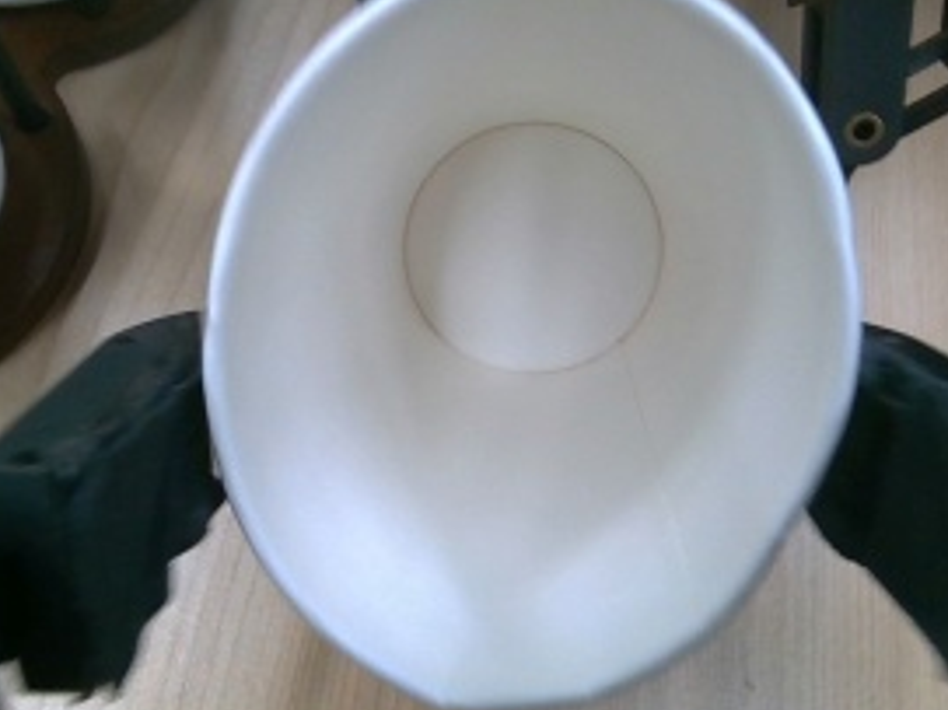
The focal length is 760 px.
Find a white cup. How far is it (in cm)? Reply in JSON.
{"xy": [533, 323], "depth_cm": 12.4}
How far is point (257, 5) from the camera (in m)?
0.223
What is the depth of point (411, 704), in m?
0.162
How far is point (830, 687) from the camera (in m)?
0.171
